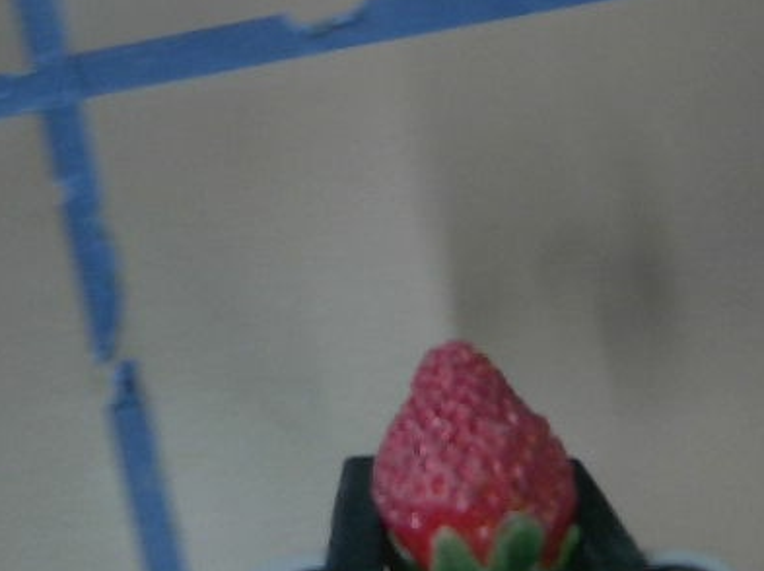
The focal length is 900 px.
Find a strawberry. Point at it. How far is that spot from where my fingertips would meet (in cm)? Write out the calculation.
Where the fingertips would meet: at (465, 514), depth: about 16.0 cm
Strawberry: at (475, 488), depth: about 12.6 cm
Forward = object depth - fingertip depth = 12.6 - 16.0 = -3.4 cm
Right of the fingertips: about -0.1 cm
Down from the fingertips: about -1.6 cm
Total distance = sqrt(forward^2 + right^2 + down^2) = sqrt((-3.4)^2 + (-0.1)^2 + (-1.6)^2) = 3.8 cm
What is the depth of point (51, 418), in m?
0.202
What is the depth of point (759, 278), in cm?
19.0
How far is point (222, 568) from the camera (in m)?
0.202
